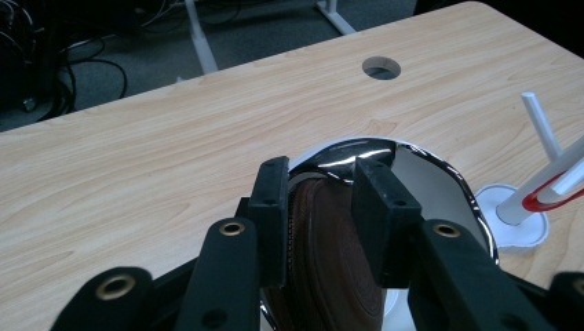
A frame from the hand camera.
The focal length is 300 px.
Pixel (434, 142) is 0.0 centimetres above the table.
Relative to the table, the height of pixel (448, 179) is 9.9 centimetres.
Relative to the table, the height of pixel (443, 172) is 10.2 centimetres.
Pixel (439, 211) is 7.4 centimetres above the table.
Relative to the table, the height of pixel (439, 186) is 9.0 centimetres.
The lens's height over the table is 23.9 centimetres.
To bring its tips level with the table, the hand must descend 14.4 centimetres.
